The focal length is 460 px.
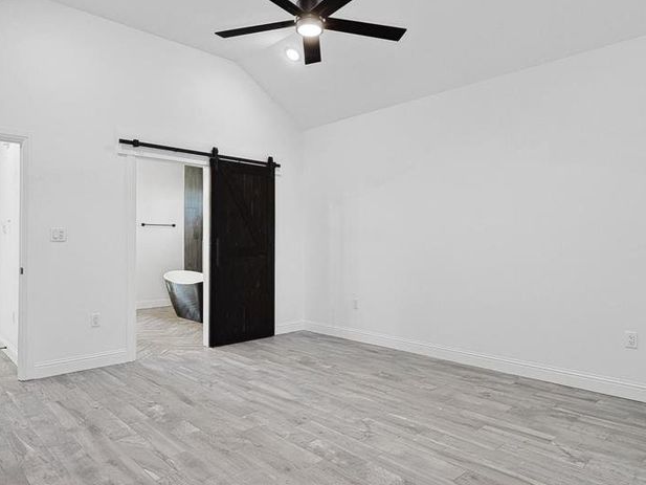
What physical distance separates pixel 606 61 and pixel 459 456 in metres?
3.20

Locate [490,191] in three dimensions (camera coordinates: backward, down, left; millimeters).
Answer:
(-4390, -484, -1577)

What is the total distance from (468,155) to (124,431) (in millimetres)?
3759

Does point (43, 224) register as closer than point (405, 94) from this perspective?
Yes

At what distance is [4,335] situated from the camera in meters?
5.00

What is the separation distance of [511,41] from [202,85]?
10.5ft

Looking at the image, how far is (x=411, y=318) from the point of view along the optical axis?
16.4 feet

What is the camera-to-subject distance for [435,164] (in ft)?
15.9

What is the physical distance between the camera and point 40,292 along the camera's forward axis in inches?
156

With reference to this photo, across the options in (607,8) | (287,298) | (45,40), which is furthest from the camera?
(287,298)

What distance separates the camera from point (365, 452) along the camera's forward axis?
2584 millimetres

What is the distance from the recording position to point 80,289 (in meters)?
4.20

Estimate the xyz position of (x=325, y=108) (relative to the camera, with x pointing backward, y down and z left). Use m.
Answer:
(-5.71, -1.66, -0.02)

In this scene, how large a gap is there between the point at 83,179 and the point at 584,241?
14.5 feet

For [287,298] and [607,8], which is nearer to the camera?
[607,8]

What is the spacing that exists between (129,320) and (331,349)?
2.14 metres

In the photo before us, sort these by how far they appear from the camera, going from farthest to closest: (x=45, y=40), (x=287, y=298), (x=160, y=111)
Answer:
(x=287, y=298) → (x=160, y=111) → (x=45, y=40)

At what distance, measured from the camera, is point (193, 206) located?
8.60 m

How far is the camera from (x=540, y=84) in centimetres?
405

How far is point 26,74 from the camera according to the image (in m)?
3.96

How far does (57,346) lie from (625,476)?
14.0 ft

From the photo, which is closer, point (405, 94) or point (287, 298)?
point (405, 94)

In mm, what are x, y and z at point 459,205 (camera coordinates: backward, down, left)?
(-4619, -364, -1349)
